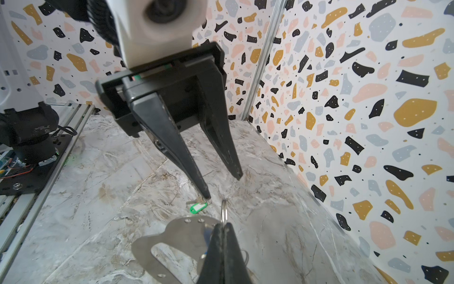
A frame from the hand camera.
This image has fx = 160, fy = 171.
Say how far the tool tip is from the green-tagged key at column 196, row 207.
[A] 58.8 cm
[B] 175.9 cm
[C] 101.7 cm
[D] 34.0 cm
D
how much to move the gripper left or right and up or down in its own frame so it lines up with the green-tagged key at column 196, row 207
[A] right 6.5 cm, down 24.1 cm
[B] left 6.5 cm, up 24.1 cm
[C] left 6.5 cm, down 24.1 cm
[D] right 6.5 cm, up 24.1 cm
C
